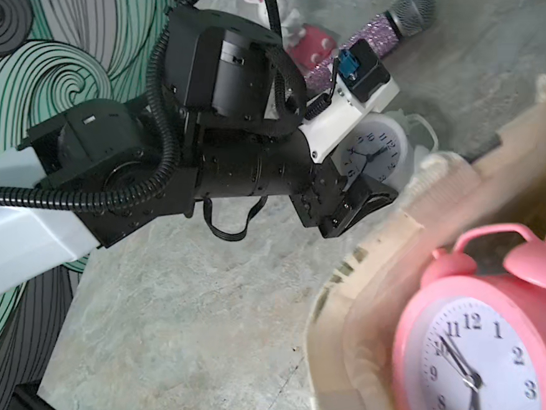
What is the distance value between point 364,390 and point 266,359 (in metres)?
0.299

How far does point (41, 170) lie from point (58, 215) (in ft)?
0.085

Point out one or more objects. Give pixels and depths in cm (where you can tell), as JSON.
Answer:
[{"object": "pink clock", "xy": [491, 382], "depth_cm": 19.2}, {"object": "glittery purple microphone", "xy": [373, 34]}, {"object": "white alarm clock", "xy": [373, 154]}]

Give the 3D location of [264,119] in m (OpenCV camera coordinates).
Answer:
(-0.004, -0.060, 0.331)

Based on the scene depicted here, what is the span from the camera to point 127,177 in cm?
27.8

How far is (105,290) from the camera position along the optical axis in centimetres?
71.7

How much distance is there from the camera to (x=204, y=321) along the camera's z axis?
577mm

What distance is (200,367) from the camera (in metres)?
0.557

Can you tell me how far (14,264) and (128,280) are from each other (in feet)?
1.427

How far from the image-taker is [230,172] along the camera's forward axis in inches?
12.92

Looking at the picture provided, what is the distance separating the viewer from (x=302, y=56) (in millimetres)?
612

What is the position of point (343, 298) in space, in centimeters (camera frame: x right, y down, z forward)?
(4.2, 5.0, 23.2)

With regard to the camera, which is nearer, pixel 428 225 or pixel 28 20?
pixel 428 225

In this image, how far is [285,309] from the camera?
510 millimetres

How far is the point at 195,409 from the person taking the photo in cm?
53.9

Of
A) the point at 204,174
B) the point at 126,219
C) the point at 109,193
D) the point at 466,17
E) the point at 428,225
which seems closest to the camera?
the point at 428,225

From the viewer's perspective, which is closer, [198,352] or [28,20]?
[198,352]
